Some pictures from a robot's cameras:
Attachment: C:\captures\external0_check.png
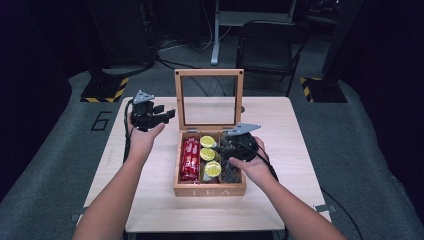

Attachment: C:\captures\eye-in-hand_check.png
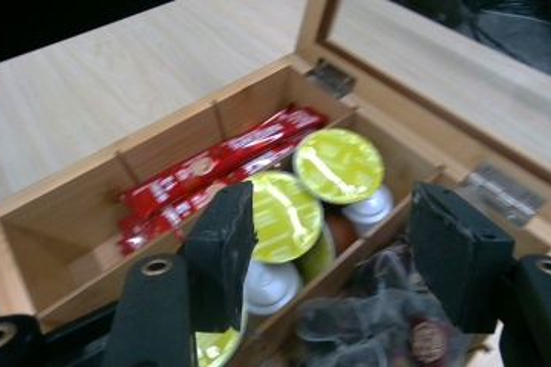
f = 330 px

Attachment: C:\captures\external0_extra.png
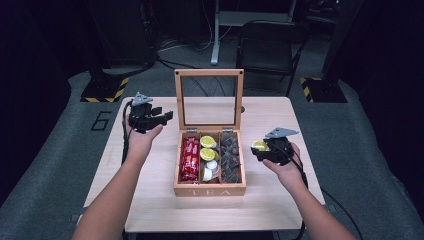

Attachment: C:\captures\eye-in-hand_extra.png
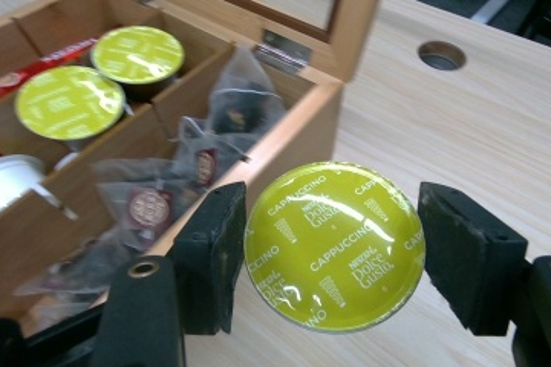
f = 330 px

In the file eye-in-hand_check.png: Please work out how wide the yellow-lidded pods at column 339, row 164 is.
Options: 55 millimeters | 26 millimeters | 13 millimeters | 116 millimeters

55 millimeters

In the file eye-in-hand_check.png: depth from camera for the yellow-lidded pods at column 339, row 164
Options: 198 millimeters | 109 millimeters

198 millimeters

